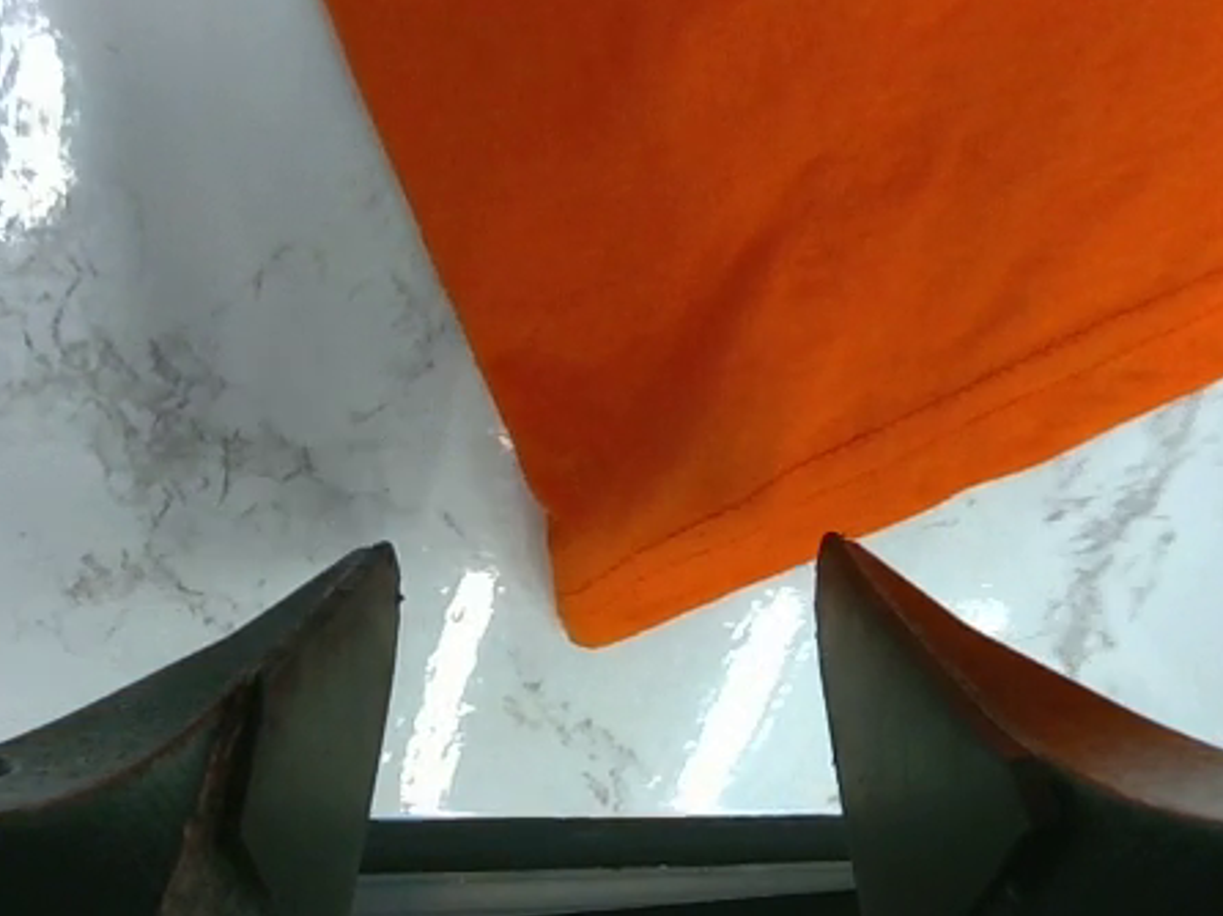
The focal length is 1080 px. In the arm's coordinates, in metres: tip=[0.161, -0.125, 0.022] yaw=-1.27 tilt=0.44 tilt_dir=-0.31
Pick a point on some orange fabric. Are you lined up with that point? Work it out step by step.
Orange fabric: pixel (862, 133)
Going straight down, the gripper lands at: (580, 524)
Error right in the picture ≈ 0.038 m
Error up in the picture ≈ 0.055 m
Picture right, in the arm's axes = (cos(yaw), sin(yaw)) = (cos(-1.27), sin(-1.27)) = (0.296, -0.955)
Picture up, in the arm's axes = (-sin(yaw), cos(yaw)) = (0.955, 0.296)
Move = error right · picture right + error up · picture up = 0.038 · (0.296, -0.955) + 0.055 · (0.955, 0.296) = (0.064, -0.020) m
Goal = tip + move = (0.161, -0.125) + (0.064, -0.020) = (0.225, -0.145) m
Length of the move = √(0.064² + (-0.020)²) = 0.067 m
Lined up (within 0.02 m)? 0.067 ≥ 0.02, so no
